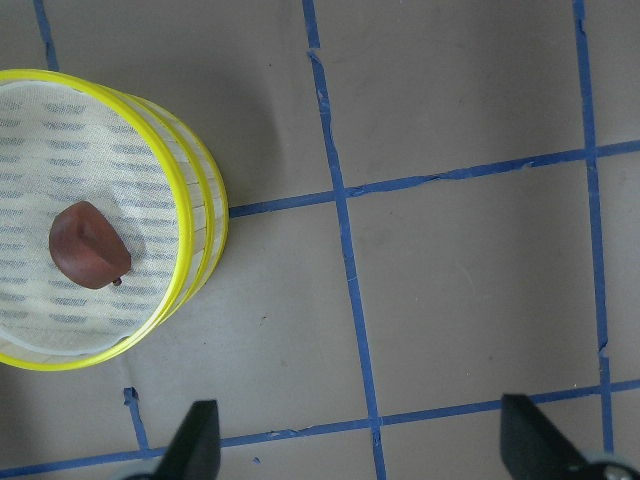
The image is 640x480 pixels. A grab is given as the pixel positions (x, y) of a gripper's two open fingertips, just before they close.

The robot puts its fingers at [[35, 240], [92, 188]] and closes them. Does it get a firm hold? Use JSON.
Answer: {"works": false, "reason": "slips"}

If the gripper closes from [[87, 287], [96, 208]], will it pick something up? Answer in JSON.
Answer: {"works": false, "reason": "slips"}

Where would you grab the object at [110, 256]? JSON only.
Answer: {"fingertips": [[58, 277], [129, 224]]}

